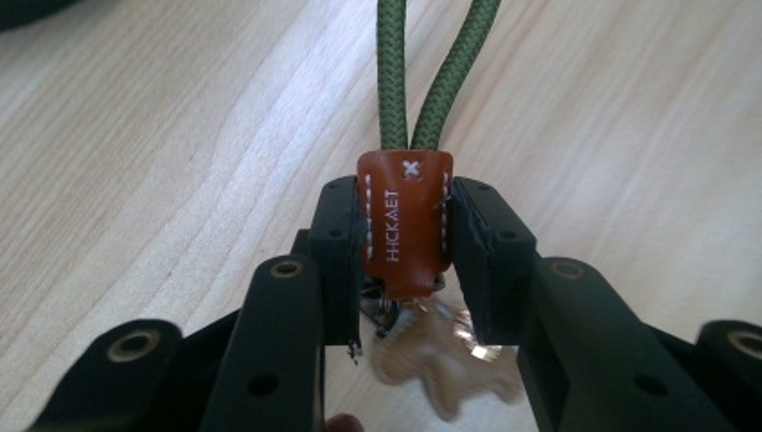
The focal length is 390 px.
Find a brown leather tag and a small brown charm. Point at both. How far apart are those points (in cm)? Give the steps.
Brown leather tag: at (403, 175), depth ≈ 9.6 cm
Small brown charm: at (430, 351), depth ≈ 13.9 cm
Difference in the image plane ≈ 6.0 cm
Depth difference = 13.9 - 9.6 = 4.3 cm
Straight-line distance = sqrt(difference in the image plane^2 + depth difference^2) = sqrt(6.0^2 + 4.3^2) = 7.4 cm
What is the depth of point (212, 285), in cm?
13.5
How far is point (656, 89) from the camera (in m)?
0.16
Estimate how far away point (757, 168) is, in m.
0.16
